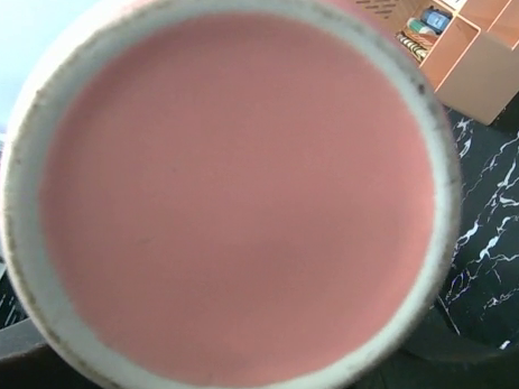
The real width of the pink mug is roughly 0.061 m.
